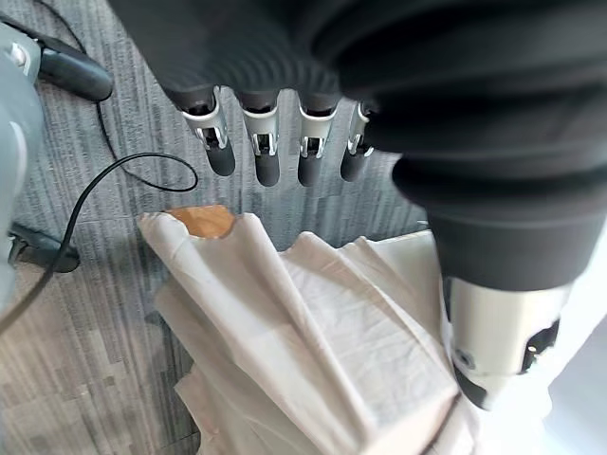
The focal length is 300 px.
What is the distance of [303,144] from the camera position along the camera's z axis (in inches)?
6.40

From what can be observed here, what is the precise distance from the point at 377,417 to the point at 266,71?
0.347m

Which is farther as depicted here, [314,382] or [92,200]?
[92,200]

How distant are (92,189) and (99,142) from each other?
92 mm

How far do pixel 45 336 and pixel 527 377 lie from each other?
0.871 meters

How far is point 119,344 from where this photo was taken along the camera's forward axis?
2.427 feet

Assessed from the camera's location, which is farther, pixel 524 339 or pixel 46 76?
pixel 46 76

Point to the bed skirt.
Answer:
[314, 350]

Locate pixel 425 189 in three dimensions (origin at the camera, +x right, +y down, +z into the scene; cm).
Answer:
(2.4, -1.2, 6.2)

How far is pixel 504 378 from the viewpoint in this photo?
0.077 meters

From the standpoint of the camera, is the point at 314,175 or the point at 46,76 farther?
the point at 46,76

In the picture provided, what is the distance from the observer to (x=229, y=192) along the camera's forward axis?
717mm

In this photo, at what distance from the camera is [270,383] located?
326 millimetres

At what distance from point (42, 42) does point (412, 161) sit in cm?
62.8

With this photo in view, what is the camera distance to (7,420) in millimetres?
681

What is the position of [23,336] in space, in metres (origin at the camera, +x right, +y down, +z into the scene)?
(-0.609, 0.197, 0.628)

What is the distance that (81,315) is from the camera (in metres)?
0.669

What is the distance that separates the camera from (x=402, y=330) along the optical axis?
0.436 m
